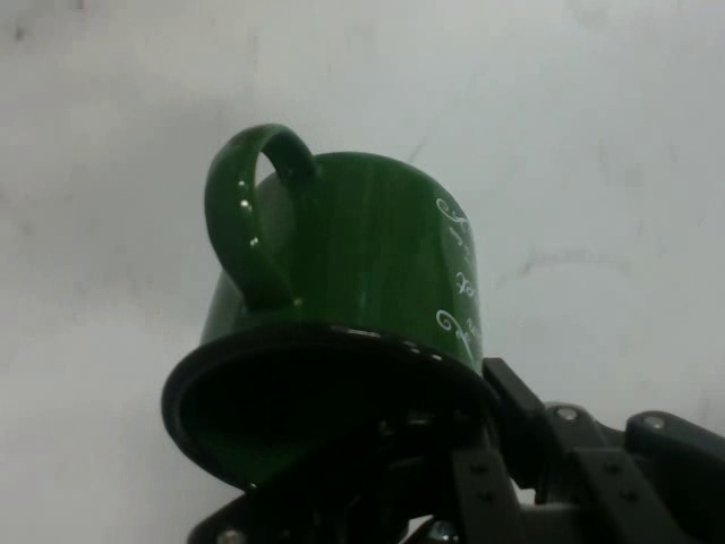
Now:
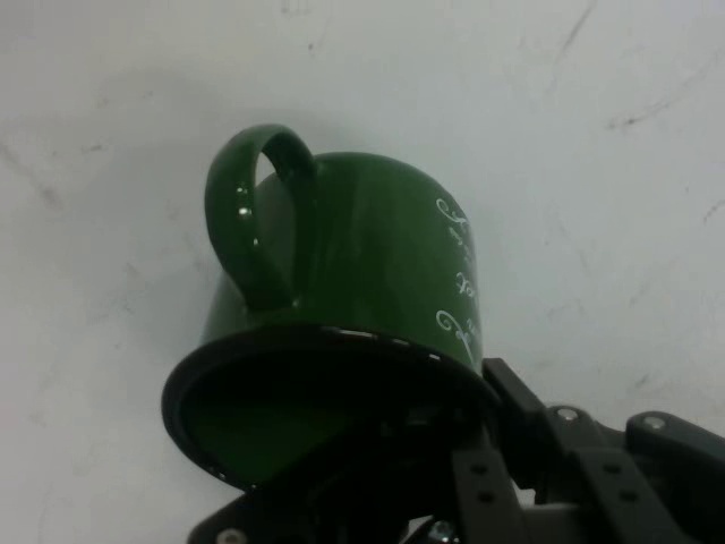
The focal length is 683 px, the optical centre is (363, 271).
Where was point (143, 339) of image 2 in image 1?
[85, 338]
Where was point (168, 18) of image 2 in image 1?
[138, 106]
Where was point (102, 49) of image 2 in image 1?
[87, 122]
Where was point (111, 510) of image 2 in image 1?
[38, 480]
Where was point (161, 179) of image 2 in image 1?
[117, 217]
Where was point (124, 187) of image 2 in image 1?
[88, 221]
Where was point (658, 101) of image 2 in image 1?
[473, 194]
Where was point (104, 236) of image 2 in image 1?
[67, 256]
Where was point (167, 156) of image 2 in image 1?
[124, 201]
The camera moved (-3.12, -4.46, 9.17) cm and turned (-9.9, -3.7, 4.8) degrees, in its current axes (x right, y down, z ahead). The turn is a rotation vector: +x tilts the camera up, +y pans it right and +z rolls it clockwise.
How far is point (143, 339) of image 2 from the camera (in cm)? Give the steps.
Same point in image 1: (85, 338)
Lens distortion: small
With the camera's turn undone = (85, 338) rotated by (9.9, 3.7, -4.8) degrees = (138, 240)
Shift in y = 240 − 339 = -99 px
Pixels from centre = 240 − 271 = -31 px
Depth = (focal length × move down − pixels from centre × move ahead) / shift = (683 × (-4.46) − (-31) × 9.17) / (-99) = (-3046.18 − (-284.27)) / (-99) = -2761.91 / (-99) = 27.9 cm
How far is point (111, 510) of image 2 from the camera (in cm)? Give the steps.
Same point in image 1: (38, 480)
Lens distortion: small
With the camera's turn undone = (38, 480) rotated by (9.9, 3.7, -4.8) degrees = (114, 375)
Shift in y = 375 − 510 = -135 px
Pixels from centre = 375 − 271 = 104 px
Depth = (focal length × move down − pixels from centre × move ahead) / shift = (683 × (-4.46) − 104 × 9.17) / (-135) = (-3046.18 − 953.68) / (-135) = -3999.86 / (-135) = 29.6 cm
